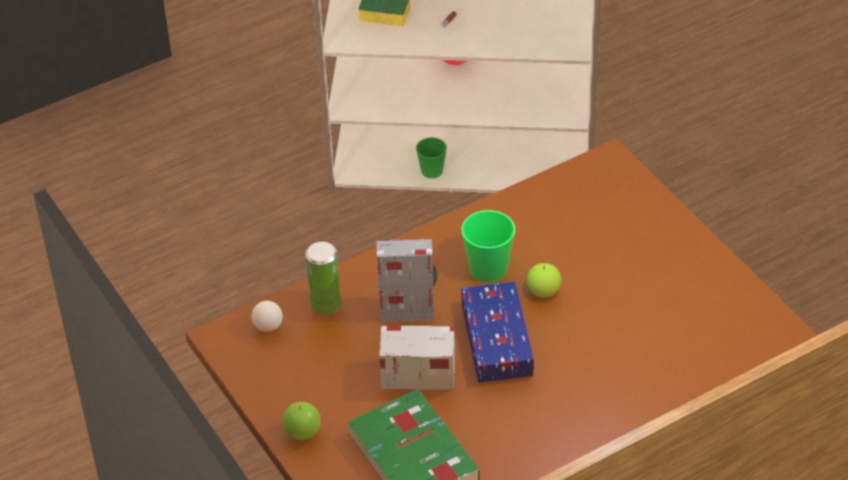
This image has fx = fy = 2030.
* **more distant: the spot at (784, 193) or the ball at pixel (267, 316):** The spot at (784, 193)
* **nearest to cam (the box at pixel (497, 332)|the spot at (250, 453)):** The box at pixel (497, 332)
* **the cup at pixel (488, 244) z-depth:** 3.56 m
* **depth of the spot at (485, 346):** 3.37 m
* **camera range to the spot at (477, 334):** 3.39 m
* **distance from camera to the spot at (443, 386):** 3.36 m
